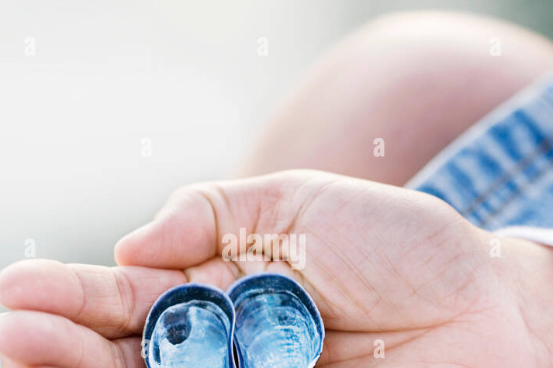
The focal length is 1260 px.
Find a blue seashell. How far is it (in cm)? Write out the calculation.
Location: (233, 346)
Endpoints: (143, 357), (323, 334)
Span in the image = √((323 - 143)² + (357 - 334)²) = 181 px
Real span ≈ 5.4 cm
Depth = focal length · real span / span in the image = 1260 · 5.4 / 181 = 37.6 cm
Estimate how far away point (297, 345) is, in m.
0.374
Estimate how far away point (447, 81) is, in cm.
46.1
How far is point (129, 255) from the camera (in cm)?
36.6
